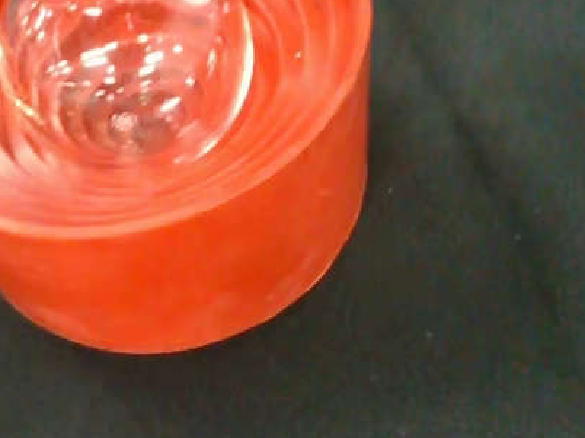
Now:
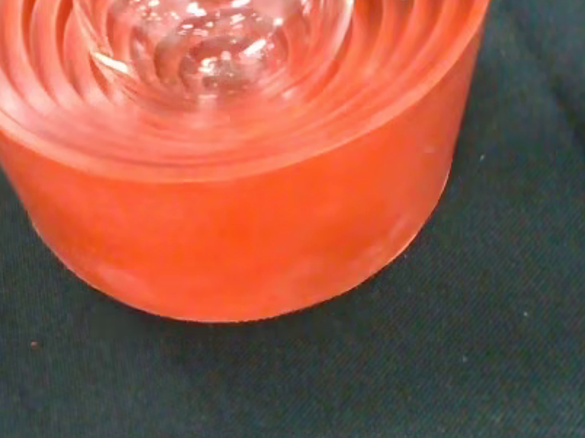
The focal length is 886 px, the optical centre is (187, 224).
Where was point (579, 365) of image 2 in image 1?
[477, 379]
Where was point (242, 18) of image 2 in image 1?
[151, 82]
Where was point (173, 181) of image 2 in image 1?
[84, 237]
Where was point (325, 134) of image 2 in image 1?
[219, 189]
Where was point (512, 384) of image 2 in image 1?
[417, 399]
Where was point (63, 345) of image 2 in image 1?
[12, 380]
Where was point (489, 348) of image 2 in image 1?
[396, 366]
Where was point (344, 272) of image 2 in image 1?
[261, 304]
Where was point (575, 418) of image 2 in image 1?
[473, 428]
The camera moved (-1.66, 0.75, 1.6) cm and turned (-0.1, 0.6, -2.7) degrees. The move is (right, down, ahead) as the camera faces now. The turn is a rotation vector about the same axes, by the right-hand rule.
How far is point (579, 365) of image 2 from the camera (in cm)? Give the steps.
In image 1: (477, 379)
Lens distortion: small
Without the rotation = (477, 379) rotated by (0.1, -0.6, 2.7) degrees = (459, 390)
Parallax in x = 459 − 579 = -120 px
Pixels from centre = 459 − 187 = 272 px
Depth = (focal length × move right − pixels from centre × move ahead) ÷ parallax = (886 × (-1.66) − 272 × 1.6) ÷ (-120) = (-1470.76 − 435.2) ÷ (-120) = -1905.96 ÷ (-120) = 15.9 cm
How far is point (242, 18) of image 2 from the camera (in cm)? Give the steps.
In image 1: (151, 82)
Lens distortion: small
Without the rotation = (151, 82) rotated by (0.1, -0.6, 2.7) degrees = (148, 79)
Parallax in x = 148 − 242 = -94 px
Pixels from centre = 148 − 187 = -39 px
Depth = (focal length × move right − pixels from centre × move ahead) ÷ parallax = (886 × (-1.66) − (-39) × 1.6) ÷ (-94) = (-1470.76 − (-62.4)) ÷ (-94) = -1408.36 ÷ (-94) = 15.0 cm
